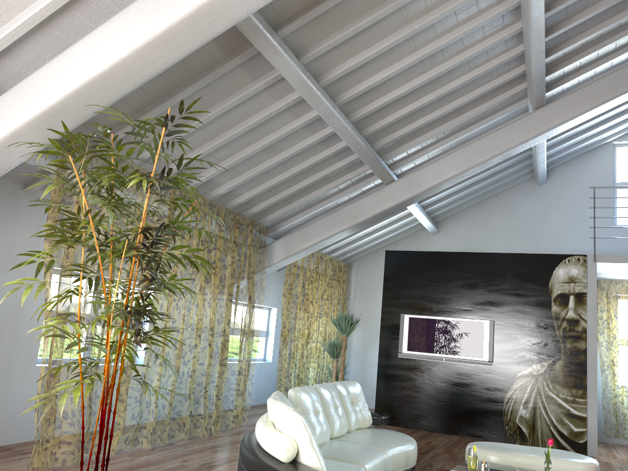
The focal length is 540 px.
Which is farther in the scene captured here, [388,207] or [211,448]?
[388,207]

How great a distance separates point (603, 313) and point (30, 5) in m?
13.6

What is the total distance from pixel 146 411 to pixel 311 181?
4728mm

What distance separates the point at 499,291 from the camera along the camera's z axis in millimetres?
7750

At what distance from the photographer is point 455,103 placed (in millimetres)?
6186

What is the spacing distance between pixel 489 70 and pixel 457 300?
3493mm

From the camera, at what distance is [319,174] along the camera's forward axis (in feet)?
21.9

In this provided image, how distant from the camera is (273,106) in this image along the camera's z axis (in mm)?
5073

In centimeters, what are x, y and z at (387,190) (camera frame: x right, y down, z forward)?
(94, -58, 701)

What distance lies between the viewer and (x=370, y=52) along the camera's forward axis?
4.79 meters

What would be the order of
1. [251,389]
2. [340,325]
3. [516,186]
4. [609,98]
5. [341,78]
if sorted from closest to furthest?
[341,78]
[609,98]
[340,325]
[516,186]
[251,389]

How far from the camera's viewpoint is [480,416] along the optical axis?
751cm

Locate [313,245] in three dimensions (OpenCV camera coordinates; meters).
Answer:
(-0.01, 0.14, 7.29)

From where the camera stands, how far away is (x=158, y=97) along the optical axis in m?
4.47

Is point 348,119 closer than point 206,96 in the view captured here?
No

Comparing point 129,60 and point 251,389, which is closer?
point 129,60

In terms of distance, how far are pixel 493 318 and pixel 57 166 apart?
6.26m

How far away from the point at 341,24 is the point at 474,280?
4.73 m

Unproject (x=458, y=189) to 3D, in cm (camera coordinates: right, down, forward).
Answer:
(238, -76, 895)

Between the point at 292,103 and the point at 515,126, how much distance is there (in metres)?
3.00

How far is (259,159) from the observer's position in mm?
5912

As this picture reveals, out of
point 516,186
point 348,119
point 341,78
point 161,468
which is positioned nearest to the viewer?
point 161,468

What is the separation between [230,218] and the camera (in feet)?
33.6
